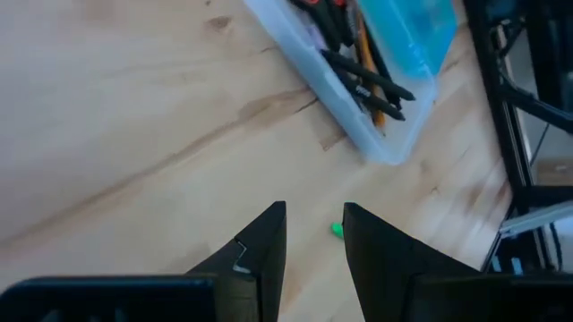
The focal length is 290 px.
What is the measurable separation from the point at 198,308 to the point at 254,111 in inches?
8.14

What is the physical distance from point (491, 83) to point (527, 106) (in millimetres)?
73

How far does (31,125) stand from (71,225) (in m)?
0.055

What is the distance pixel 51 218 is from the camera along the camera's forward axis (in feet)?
0.485

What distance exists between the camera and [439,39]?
37.9 centimetres

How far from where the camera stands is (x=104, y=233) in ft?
0.531

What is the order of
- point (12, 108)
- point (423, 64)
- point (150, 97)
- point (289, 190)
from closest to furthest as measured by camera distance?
point (12, 108) → point (150, 97) → point (289, 190) → point (423, 64)

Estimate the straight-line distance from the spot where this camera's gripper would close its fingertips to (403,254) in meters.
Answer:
0.046

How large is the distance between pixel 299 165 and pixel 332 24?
13.6 cm

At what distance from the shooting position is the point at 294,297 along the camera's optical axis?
24.5 centimetres

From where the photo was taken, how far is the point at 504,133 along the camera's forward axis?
1.829ft

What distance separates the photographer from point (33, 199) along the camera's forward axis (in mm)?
144

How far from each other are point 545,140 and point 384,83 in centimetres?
48.2

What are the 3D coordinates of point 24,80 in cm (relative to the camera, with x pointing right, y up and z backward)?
(-13.3, 4.2, -14.5)

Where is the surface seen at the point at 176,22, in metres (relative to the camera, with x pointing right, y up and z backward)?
(-0.077, 0.097, -0.197)

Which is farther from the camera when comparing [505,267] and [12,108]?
[505,267]

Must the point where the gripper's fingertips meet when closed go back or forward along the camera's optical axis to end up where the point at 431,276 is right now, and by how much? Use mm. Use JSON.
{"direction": "back", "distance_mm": 54}

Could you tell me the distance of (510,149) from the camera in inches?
22.18

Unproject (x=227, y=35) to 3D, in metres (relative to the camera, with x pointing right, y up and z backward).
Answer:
(-0.047, 0.100, -0.222)

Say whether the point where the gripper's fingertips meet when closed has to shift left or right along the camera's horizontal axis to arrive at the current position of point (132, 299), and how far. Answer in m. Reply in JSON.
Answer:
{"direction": "left", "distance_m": 0.029}

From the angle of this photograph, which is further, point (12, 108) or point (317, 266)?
point (317, 266)

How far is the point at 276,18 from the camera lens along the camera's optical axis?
22.3cm

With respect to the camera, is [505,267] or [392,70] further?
[505,267]

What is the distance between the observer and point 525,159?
575 mm

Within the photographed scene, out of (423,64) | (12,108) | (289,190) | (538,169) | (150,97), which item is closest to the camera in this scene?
(12,108)

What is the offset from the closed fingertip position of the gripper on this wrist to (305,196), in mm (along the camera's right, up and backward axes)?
(5, -10, -152)

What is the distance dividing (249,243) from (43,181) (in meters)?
0.139
